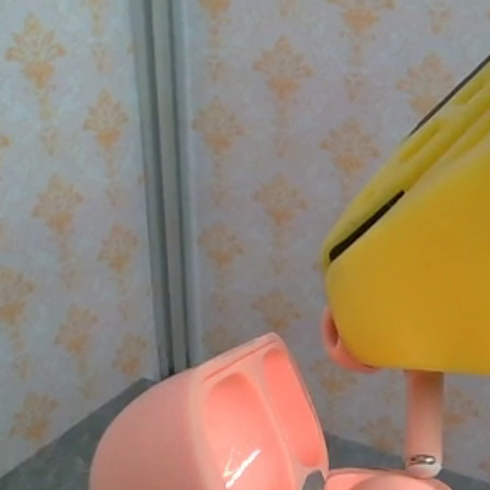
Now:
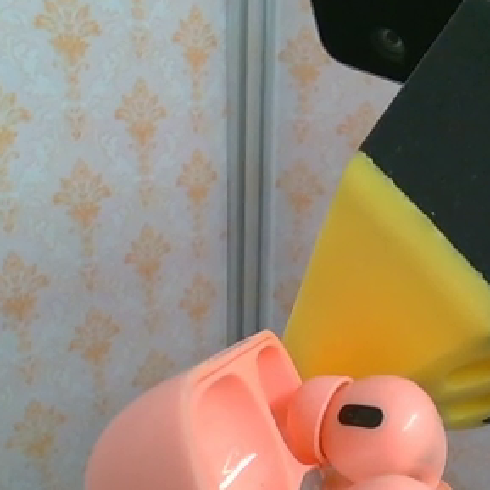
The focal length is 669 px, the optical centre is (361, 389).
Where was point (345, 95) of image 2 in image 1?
[259, 28]
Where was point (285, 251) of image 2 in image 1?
[207, 196]
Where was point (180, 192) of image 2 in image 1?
[88, 137]
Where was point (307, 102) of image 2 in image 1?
[220, 36]
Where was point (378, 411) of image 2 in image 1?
moved
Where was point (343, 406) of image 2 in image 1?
moved
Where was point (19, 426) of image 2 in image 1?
out of view
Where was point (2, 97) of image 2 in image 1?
out of view
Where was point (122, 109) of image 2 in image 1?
[14, 49]
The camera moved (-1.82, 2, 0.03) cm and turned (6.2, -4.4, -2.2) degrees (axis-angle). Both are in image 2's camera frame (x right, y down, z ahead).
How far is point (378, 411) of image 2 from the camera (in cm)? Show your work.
In image 1: it moved, so can't triangulate
Estimated depth ~ 7.5 cm
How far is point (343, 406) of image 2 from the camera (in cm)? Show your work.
In image 1: it moved, so can't triangulate
Estimated depth ~ 7.7 cm
